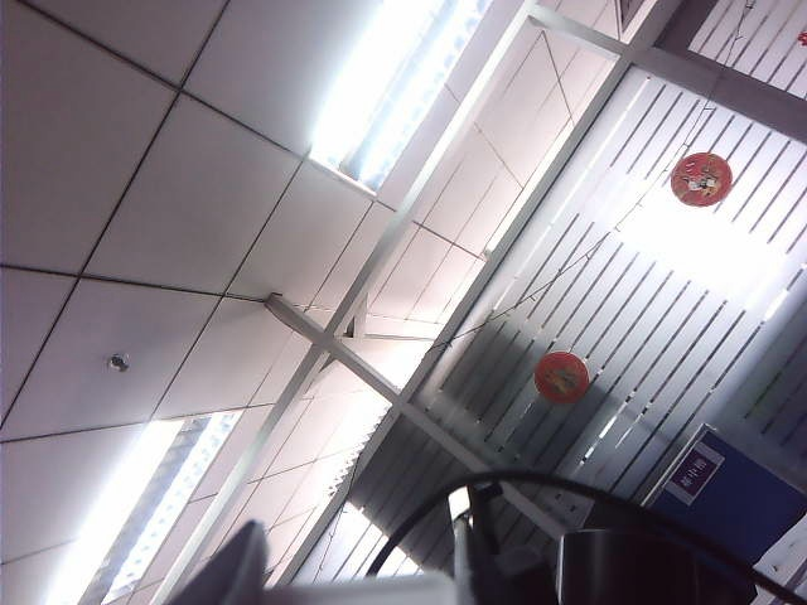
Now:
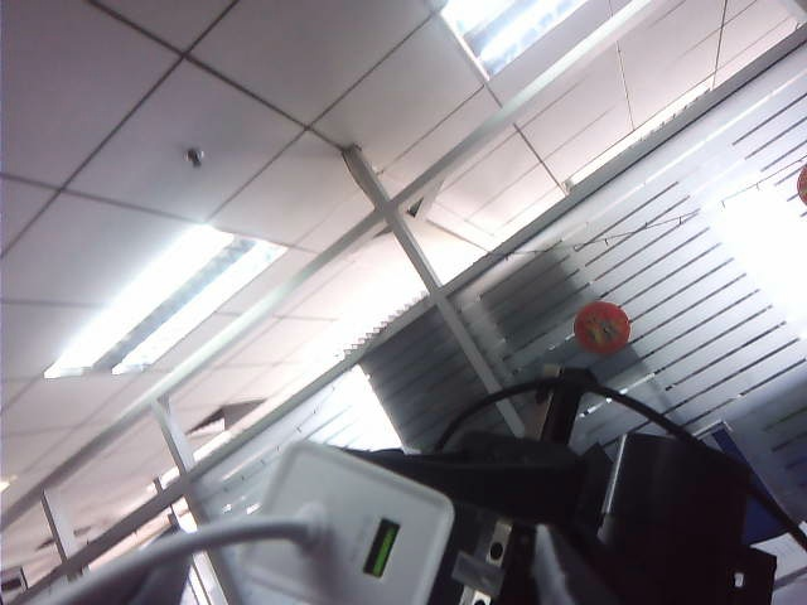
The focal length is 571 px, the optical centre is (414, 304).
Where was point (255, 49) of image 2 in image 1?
[147, 245]
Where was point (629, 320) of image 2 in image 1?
[583, 360]
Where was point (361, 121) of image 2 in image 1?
[271, 270]
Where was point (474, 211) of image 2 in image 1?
[410, 308]
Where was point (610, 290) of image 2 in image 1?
[555, 338]
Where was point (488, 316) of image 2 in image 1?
[455, 404]
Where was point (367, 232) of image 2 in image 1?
[312, 368]
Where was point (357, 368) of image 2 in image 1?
[348, 506]
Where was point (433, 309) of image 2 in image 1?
[400, 418]
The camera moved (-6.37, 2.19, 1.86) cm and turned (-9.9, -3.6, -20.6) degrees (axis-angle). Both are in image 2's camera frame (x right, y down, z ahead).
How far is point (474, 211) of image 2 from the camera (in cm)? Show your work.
In image 1: (410, 308)
Lens distortion: small
Without the rotation = (410, 308) rotated by (9.9, 3.6, 20.6) degrees = (462, 215)
Shift in x = 462 - 474 = -12 px
Pixels from centre = 462 - 414 = 48 px
Depth = (focal length * move right - pixels from centre * move ahead) / shift = (571 * (-6.37) - 48 * 1.86) / (-12) = (-3637.27 - 89.28) / (-12) = -3726.55 / (-12) = 310.5 cm
